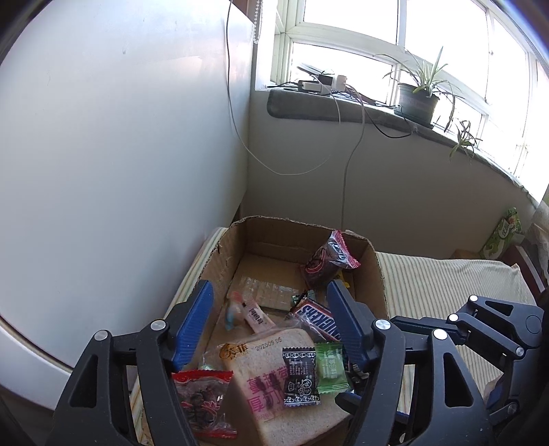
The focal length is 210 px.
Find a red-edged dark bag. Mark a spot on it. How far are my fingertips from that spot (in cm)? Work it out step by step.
Where the fingertips would meet: pixel (270, 282), depth ≈ 13.1 cm
Red-edged dark bag: pixel (326, 261), depth ≈ 21.8 cm
Forward = object depth − fingertip depth = 21.8 − 13.1 = 8.7 cm
Right of the fingertips ≈ 5.9 cm
Down from the fingertips ≈ 0.1 cm
Distance = √(forward² + right² + down²) = √(8.7² + 5.9² + 0.1²) = 10.5 cm
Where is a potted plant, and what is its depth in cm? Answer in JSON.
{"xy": [418, 99], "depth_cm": 41.6}
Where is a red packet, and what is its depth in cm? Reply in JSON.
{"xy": [202, 401], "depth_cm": 10.4}
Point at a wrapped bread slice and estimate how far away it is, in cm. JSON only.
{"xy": [274, 387], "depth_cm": 12.7}
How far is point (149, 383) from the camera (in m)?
0.04
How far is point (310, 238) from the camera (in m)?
0.26
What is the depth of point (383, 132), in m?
0.48
